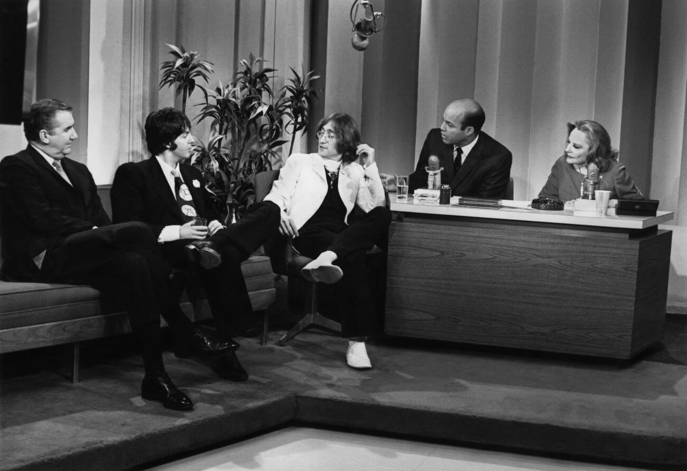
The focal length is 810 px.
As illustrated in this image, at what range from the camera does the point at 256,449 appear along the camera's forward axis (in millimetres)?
3027

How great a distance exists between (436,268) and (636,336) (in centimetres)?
97

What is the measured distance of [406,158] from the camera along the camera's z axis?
557cm

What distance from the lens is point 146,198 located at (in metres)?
3.65

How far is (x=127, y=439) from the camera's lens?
2680 mm

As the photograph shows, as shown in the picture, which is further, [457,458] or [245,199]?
[245,199]

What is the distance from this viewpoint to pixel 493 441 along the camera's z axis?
304cm

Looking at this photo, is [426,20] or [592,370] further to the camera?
[426,20]

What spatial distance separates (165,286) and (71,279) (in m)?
0.39

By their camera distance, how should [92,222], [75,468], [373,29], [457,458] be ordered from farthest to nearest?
[373,29], [92,222], [457,458], [75,468]

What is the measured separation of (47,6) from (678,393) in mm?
3737

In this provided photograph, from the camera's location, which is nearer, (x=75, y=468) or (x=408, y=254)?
(x=75, y=468)

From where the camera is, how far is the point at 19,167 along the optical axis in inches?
129

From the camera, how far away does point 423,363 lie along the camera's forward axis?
3756 mm

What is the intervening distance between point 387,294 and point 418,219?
0.40 m

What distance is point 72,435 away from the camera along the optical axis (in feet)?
8.79

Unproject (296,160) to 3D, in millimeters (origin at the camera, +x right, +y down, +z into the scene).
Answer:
(-243, -388, 4219)

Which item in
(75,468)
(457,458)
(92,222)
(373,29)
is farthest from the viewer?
(373,29)

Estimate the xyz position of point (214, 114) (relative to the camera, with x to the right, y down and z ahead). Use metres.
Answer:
(-0.84, -0.79, 5.28)

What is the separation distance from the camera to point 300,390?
10.7 feet

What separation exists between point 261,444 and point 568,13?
3.62 m

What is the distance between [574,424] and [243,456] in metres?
1.22

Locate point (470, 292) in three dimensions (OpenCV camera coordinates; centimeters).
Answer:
(60, 27, 388)
